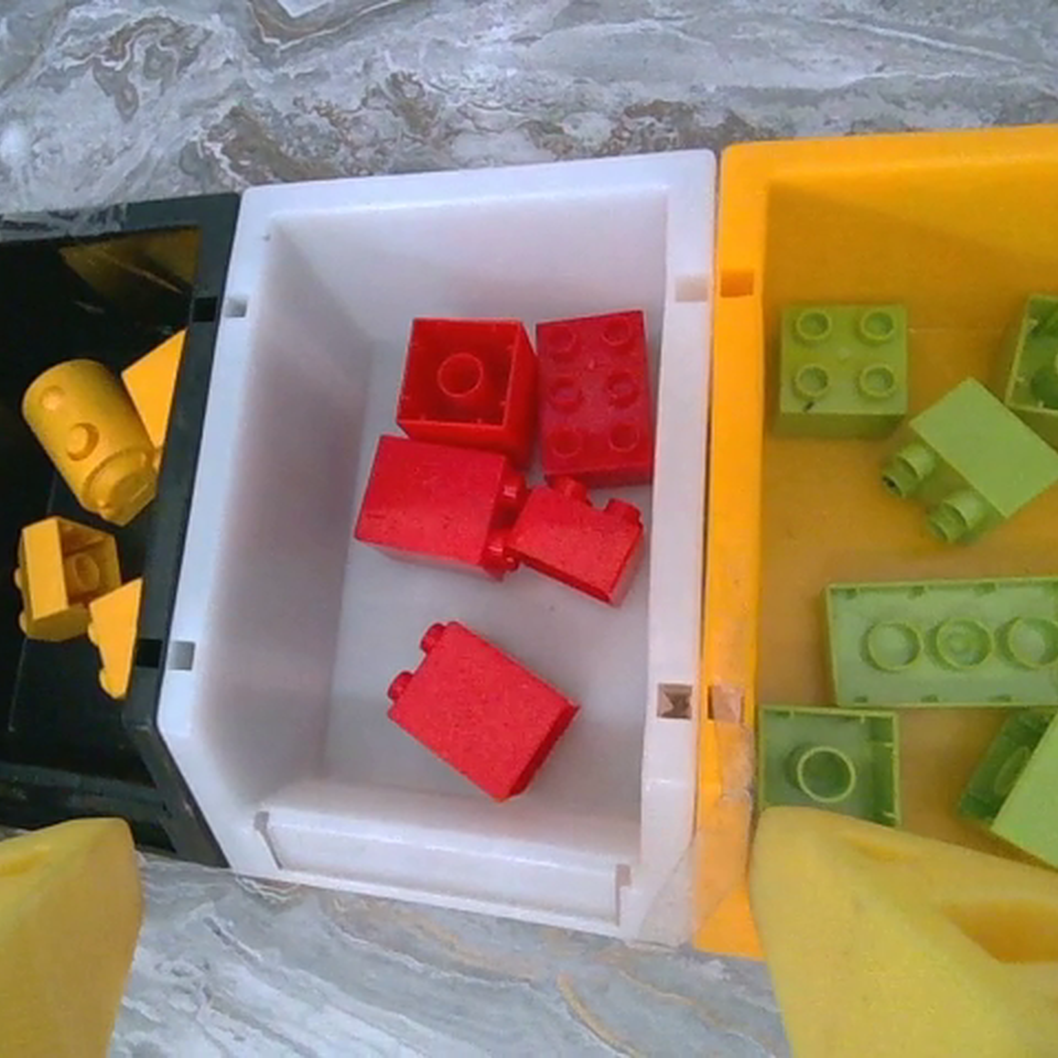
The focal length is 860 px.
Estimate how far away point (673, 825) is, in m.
0.173
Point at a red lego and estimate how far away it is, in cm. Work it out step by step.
Pixel: (472, 704)
Opposite edges: (417, 669), (545, 758)
Span in pixels = sqrt((545 - 417)**2 + (758 - 669)**2) = 156 px
Physical span ~ 4.1 cm
Depth = focal length * physical span / span in pixels = 860 * 4.1 / 156 = 22.6 cm
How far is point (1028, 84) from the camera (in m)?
0.254
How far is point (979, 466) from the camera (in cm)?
20.3
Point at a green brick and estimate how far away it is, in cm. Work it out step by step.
Pixel: (968, 461)
Opposite edges: (916, 417), (1014, 511)
Span in pixels = sqrt((1014 - 916)**2 + (511 - 417)**2) = 136 px
Physical span ~ 3.1 cm
Depth = focal length * physical span / span in pixels = 860 * 3.1 / 136 = 19.6 cm
